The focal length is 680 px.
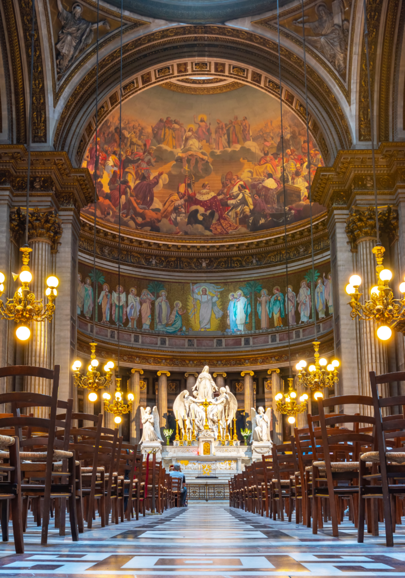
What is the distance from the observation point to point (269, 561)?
3.93 metres

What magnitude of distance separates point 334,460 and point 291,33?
17.6 m

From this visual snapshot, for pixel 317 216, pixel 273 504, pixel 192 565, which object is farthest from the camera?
pixel 317 216

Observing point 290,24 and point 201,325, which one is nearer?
point 290,24

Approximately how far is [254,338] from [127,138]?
11.3 meters

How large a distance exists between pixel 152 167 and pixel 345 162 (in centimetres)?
1488

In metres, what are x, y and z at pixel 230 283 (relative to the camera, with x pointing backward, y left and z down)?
(-33.53, -1.37, -0.29)

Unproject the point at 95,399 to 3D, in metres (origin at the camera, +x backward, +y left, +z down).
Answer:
(-18.64, 2.95, 3.03)

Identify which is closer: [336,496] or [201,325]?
[336,496]

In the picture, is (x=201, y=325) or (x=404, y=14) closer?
(x=404, y=14)

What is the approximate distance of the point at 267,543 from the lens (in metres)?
5.16

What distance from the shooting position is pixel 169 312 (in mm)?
33031

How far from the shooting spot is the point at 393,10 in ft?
62.7

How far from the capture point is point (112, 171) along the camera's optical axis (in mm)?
31750

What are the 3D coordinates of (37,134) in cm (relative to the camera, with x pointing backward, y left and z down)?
(-2062, 501, -471)

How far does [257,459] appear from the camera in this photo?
2598 cm

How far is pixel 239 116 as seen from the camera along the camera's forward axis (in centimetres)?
3294

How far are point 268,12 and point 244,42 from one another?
4.58ft

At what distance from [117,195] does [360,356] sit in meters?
16.8

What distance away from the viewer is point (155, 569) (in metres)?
3.57

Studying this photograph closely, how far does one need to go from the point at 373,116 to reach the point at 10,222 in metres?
11.1

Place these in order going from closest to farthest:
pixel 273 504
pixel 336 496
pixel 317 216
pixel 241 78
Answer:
pixel 336 496 → pixel 273 504 → pixel 241 78 → pixel 317 216

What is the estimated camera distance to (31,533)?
636 cm
